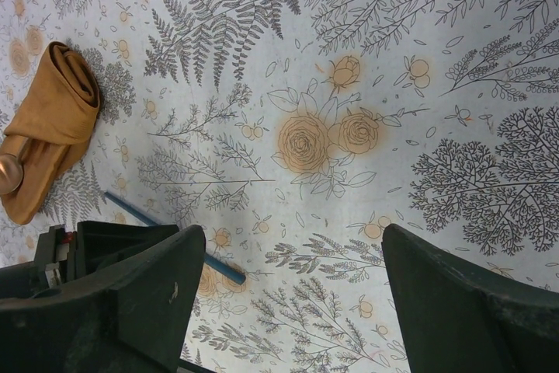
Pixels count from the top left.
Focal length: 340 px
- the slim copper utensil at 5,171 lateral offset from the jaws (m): left: 0.359
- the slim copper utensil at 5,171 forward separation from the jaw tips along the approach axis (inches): 7.9
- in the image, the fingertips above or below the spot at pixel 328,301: above
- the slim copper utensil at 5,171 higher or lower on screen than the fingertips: higher
